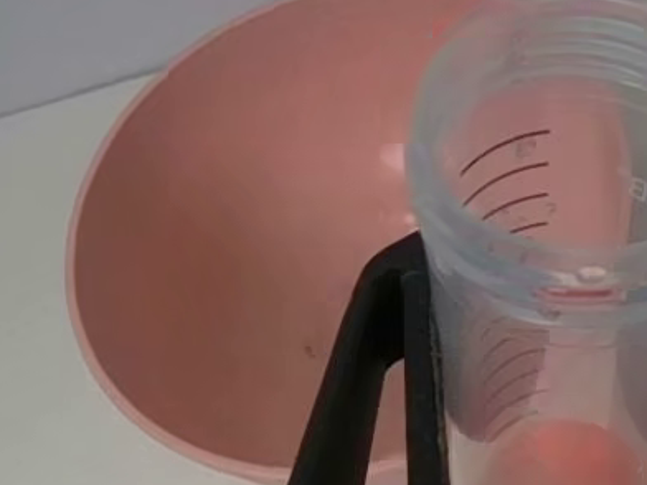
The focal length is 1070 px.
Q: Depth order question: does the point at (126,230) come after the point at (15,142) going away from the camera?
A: No
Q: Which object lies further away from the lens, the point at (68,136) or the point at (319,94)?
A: The point at (68,136)
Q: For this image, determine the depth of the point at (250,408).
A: 314 millimeters
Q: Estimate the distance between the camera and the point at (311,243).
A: 345 millimeters
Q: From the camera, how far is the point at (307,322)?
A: 339 millimeters
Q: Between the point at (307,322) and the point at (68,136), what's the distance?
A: 138 millimeters
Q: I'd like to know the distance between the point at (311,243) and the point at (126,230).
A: 62 millimeters
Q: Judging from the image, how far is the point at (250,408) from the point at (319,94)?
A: 98 millimeters
